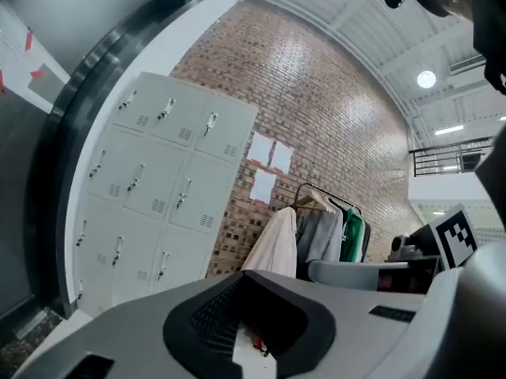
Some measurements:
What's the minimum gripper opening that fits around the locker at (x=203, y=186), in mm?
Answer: Something like 290 mm.
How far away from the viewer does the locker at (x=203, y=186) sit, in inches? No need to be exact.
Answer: 31 in from the camera.
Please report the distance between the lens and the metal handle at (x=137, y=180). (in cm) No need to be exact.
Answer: 68 cm from the camera.
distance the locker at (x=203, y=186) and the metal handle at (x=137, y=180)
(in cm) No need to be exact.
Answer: Around 39 cm.
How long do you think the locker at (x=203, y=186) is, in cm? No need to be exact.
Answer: It comes to about 42 cm.
